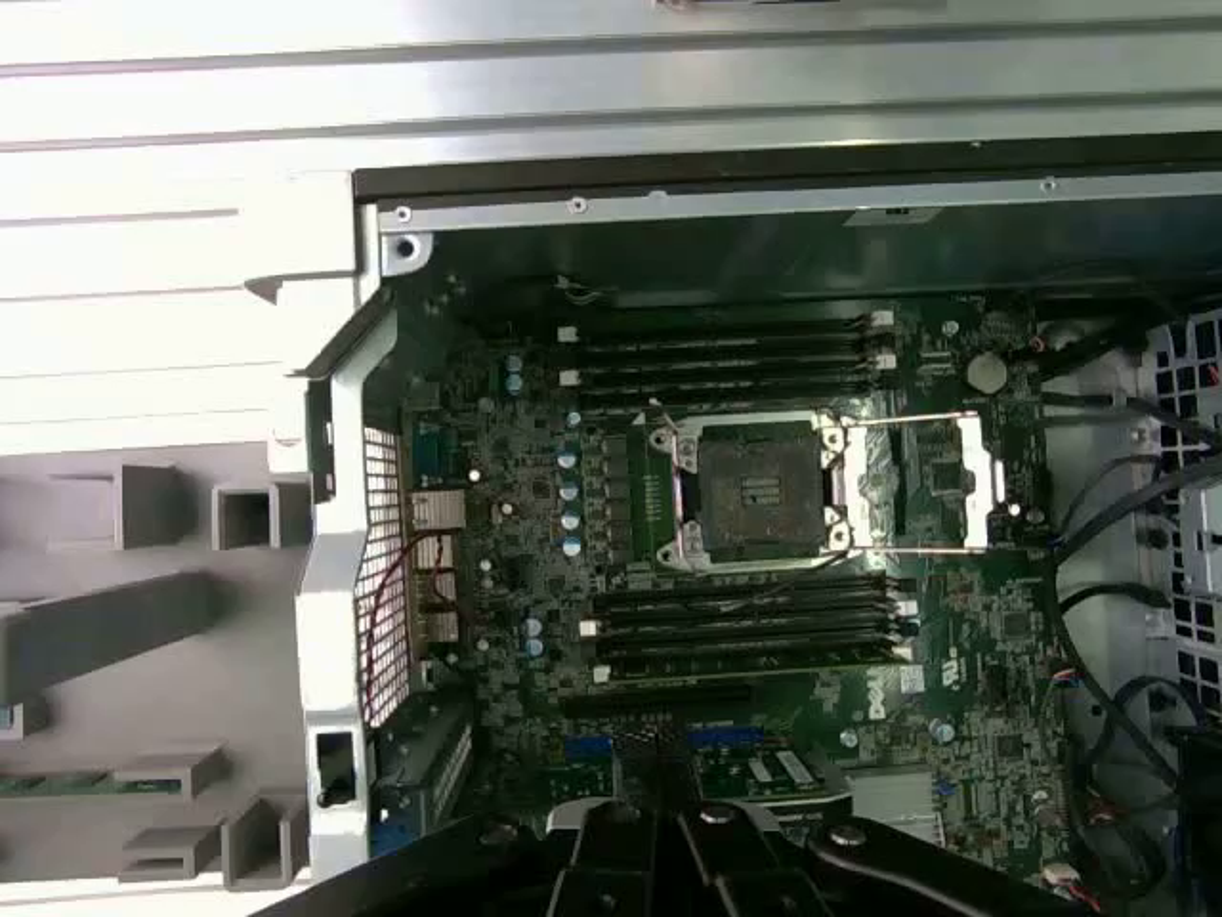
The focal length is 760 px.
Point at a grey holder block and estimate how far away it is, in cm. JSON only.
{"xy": [163, 854], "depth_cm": 34.5}
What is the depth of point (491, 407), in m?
0.362
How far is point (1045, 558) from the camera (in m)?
0.367
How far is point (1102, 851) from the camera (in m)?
0.358
